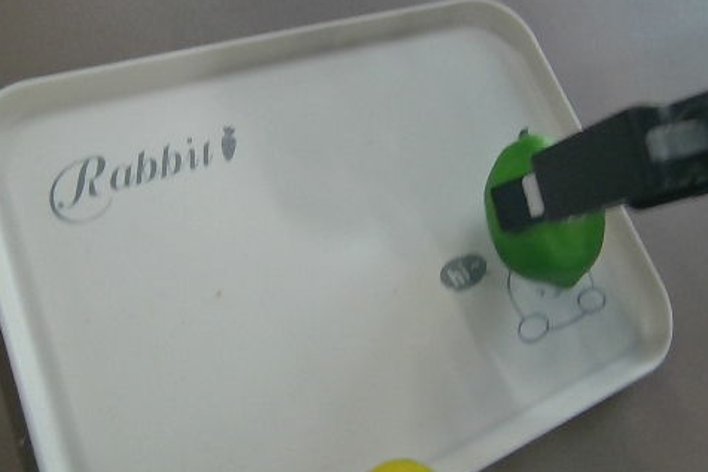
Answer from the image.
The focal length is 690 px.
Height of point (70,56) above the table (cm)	0.0
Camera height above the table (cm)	29.9
